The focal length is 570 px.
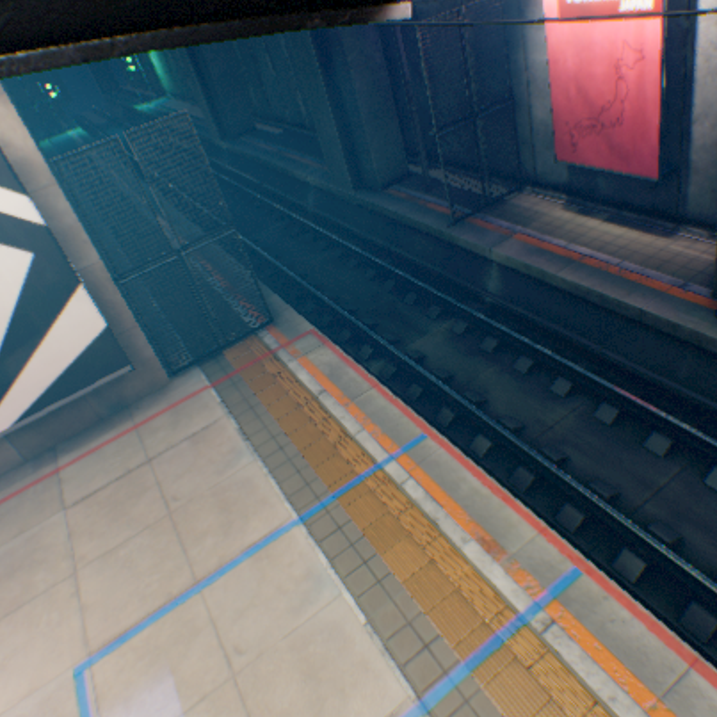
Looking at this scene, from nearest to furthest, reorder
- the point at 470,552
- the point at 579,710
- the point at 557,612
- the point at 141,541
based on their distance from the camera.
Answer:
the point at 579,710, the point at 557,612, the point at 470,552, the point at 141,541

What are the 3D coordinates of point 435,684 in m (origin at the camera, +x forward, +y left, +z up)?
(6.40, -0.83, -3.44)

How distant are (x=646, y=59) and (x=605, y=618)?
9.16 meters

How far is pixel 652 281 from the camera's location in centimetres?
1066

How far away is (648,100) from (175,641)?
38.1 feet

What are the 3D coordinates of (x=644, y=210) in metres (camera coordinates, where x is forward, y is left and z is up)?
(12.27, -6.39, 3.33)

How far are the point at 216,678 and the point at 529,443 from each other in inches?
236

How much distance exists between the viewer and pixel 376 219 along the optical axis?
17.6 m

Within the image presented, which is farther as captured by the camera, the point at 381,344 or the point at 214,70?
the point at 214,70

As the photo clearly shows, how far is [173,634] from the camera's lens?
767cm

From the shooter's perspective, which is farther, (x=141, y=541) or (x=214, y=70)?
(x=214, y=70)

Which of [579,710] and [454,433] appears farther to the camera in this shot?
[454,433]

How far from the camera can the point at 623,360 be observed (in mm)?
10649

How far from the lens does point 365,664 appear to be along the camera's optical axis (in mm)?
6724

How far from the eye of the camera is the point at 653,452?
9.24 meters

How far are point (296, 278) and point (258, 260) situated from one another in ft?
8.85

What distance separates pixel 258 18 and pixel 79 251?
9464 millimetres

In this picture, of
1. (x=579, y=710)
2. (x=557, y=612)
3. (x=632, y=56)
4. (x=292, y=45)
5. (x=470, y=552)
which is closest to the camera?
(x=579, y=710)

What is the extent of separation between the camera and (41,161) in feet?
30.3

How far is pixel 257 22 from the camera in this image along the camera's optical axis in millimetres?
1931

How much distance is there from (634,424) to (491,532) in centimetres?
390

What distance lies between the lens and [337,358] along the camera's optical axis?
37.4 feet

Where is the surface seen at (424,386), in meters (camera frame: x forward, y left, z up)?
(11.73, -1.36, -0.53)
